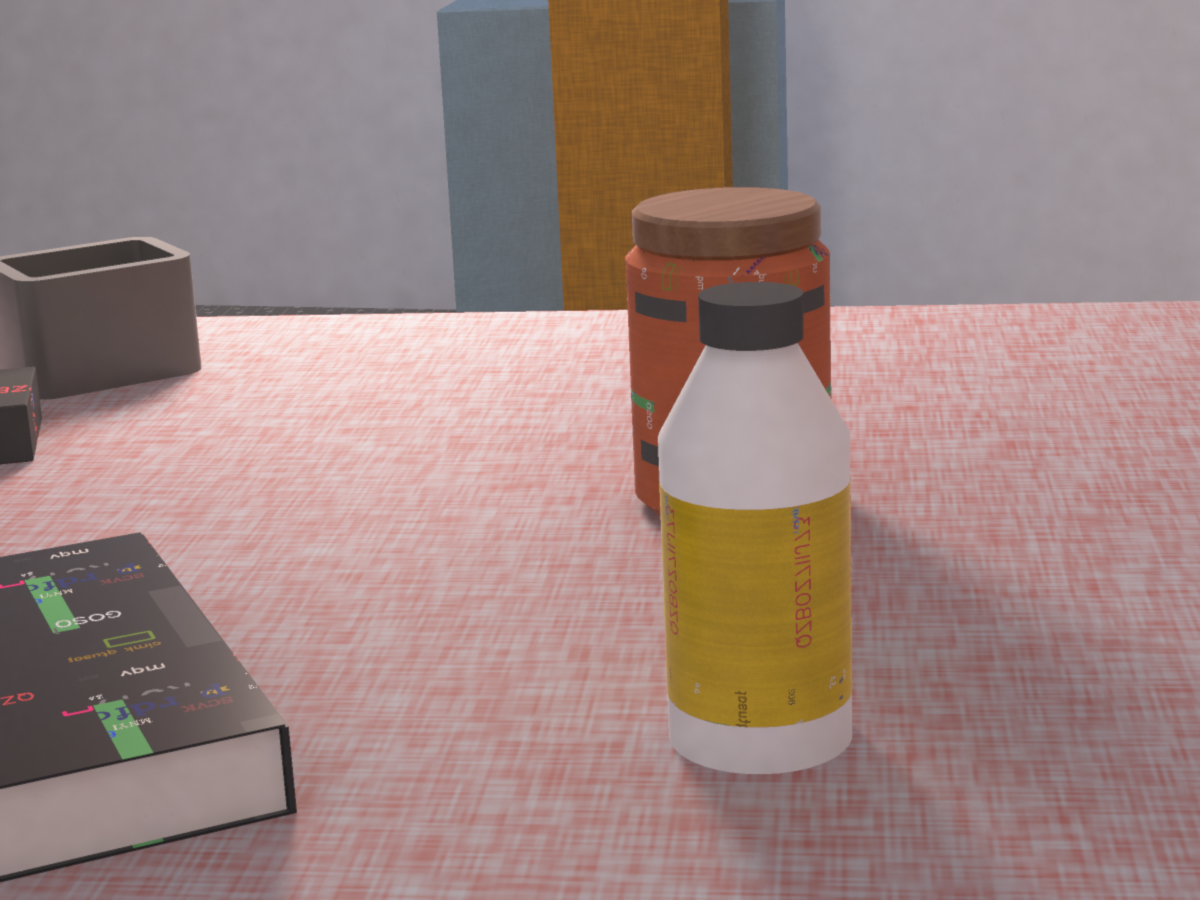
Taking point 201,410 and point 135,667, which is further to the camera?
point 201,410

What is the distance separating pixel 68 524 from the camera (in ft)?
2.818

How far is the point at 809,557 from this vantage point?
1.958 ft

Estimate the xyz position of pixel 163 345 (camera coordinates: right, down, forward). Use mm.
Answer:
(-223, -53, 1069)

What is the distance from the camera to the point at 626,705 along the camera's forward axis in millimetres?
664

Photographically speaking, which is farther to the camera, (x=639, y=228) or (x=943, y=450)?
(x=943, y=450)

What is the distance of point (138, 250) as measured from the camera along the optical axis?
44.00 inches

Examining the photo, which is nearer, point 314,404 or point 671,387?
point 671,387

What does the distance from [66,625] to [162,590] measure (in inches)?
1.50

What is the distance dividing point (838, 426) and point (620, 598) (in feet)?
0.573

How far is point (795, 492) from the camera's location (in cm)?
58.9

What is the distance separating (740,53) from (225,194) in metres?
1.546

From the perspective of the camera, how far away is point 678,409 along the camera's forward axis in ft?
1.982

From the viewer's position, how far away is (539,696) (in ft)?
2.210

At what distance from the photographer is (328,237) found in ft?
14.428

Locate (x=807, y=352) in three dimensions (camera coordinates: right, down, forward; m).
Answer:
(0.080, -0.037, 0.803)

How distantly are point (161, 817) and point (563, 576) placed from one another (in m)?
0.225

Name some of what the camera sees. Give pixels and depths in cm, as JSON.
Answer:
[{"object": "bottle", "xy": [756, 544], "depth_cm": 59.2}]
